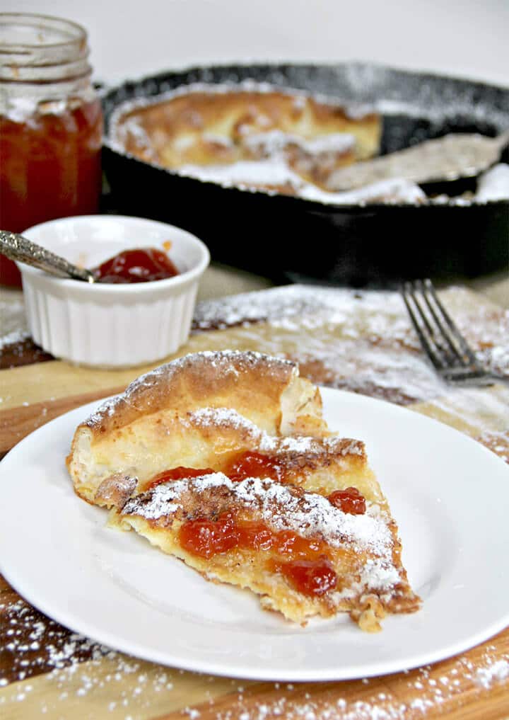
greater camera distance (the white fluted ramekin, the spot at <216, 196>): the spot at <216, 196>
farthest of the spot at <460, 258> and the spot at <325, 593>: the spot at <460, 258>
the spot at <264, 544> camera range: 0.48 meters
